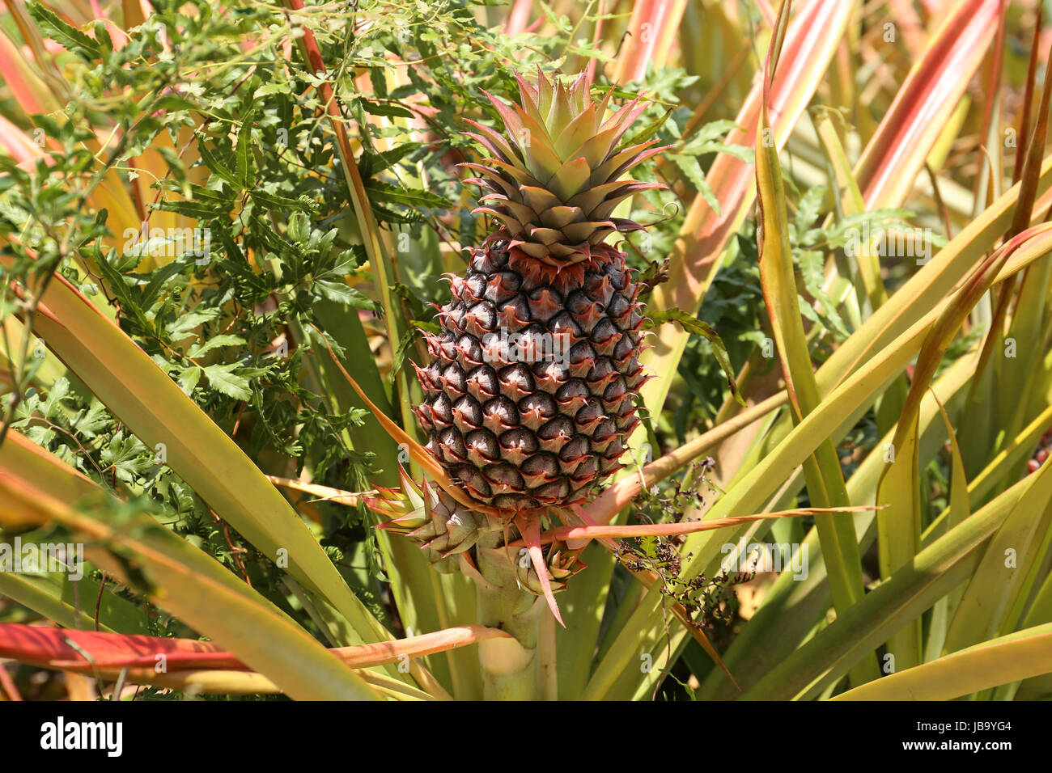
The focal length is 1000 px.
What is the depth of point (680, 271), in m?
0.624
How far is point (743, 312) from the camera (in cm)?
68.5
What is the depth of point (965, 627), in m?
0.510
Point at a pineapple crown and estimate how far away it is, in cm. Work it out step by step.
Pixel: (557, 170)
Edges: (545, 262), (581, 74)
Apparent size = √((581 − 545)² + (262 − 74)²) = 191 px
Real size ≈ 8.4 cm
Distance = focal length × real size / apparent size = 1000 × 8.4 / 191 = 44.0 cm
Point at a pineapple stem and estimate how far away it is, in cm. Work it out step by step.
Pixel: (511, 618)
Edges: (494, 530), (518, 699)
Apparent size = √((518 − 494)² + (699 − 530)²) = 171 px
Real size ≈ 8.5 cm
Distance = focal length × real size / apparent size = 1000 × 8.5 / 171 = 49.7 cm
